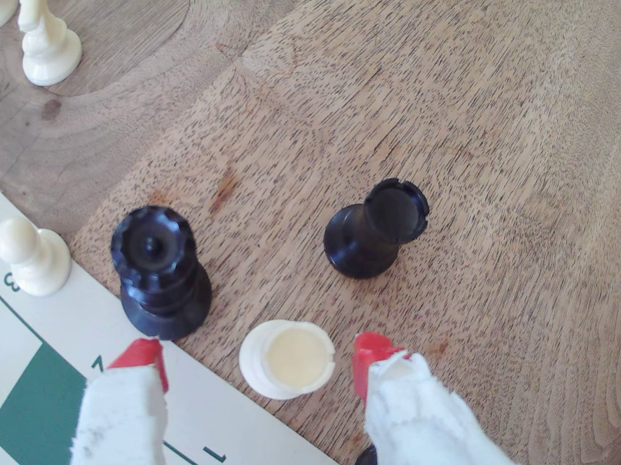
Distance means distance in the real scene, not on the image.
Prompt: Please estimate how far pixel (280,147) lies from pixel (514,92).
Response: 9.3 centimetres

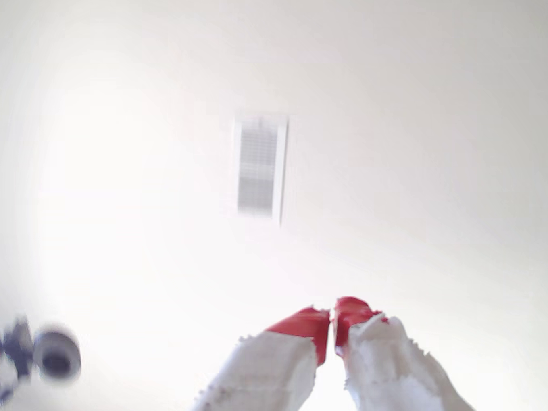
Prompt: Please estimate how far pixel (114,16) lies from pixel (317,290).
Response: 67.1 centimetres

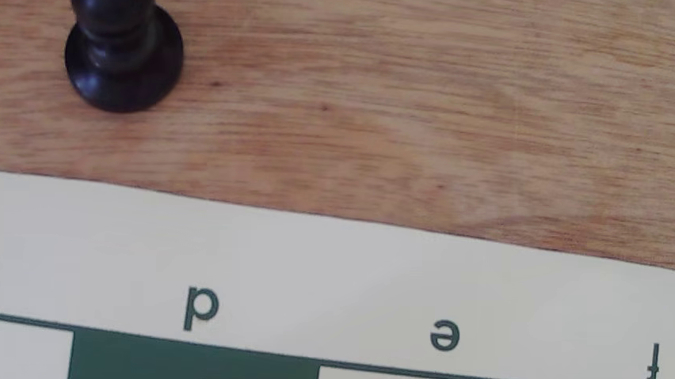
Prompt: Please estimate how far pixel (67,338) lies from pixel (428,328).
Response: 5.6 centimetres

